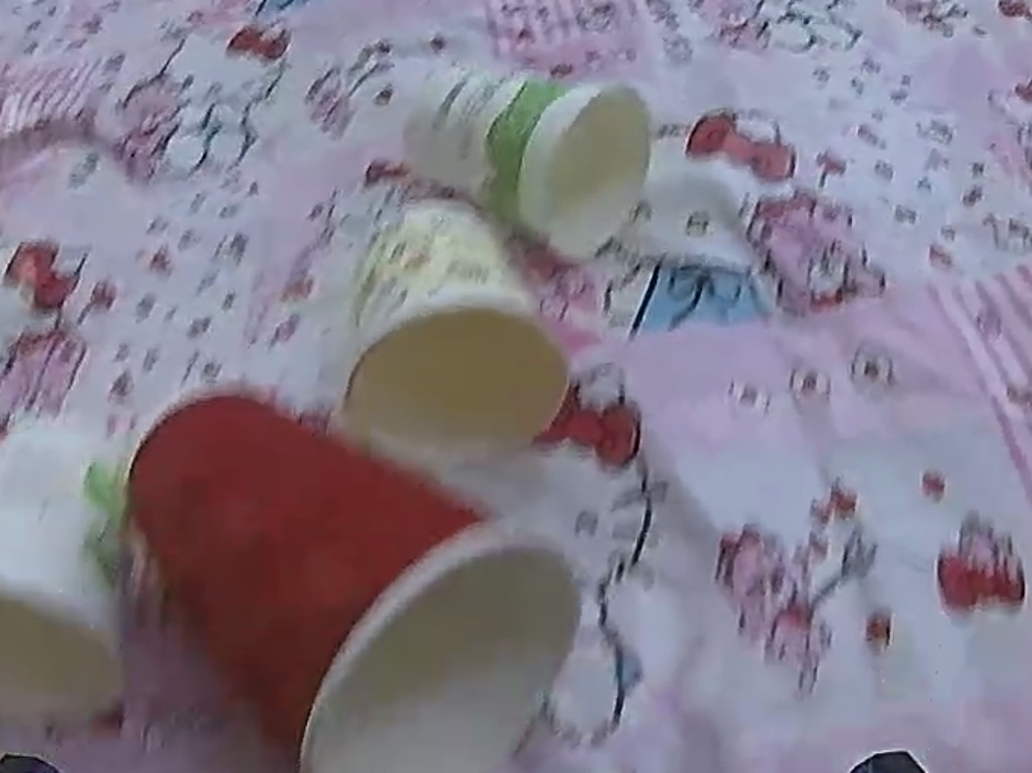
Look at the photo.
Slicing the image top to bottom at a point between the white cup seen at (x=554, y=158) and the red paper cup seen at (x=395, y=636), would the white cup seen at (x=554, y=158) be in the left or right half?
Answer: right
Would a hand coming straight in from the right edge of the frame pass the white cup seen at (x=554, y=158)'s horizontal position before reaching the red paper cup seen at (x=395, y=636)'s?
Answer: yes
